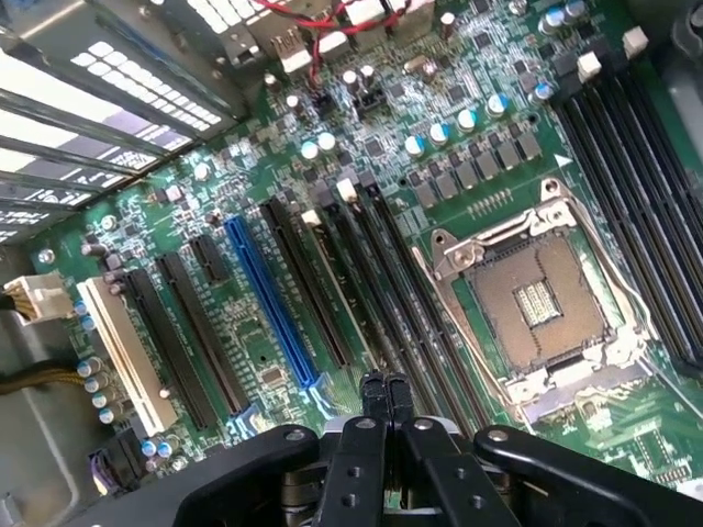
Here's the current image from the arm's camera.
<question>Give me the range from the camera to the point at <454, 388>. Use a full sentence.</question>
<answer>Relative to the camera, the point at <454, 388> sits at a depth of 209 mm.</answer>
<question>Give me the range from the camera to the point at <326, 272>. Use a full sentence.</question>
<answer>Relative to the camera, the point at <326, 272> sits at a depth of 216 mm.</answer>
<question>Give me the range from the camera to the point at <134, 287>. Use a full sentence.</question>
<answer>Relative to the camera, the point at <134, 287> sits at a depth of 218 mm.</answer>
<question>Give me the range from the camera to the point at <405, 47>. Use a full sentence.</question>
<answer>Relative to the camera, the point at <405, 47> sits at a depth of 204 mm.</answer>
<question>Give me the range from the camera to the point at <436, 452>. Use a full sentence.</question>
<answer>Relative to the camera, the point at <436, 452> sits at a depth of 97 mm.</answer>
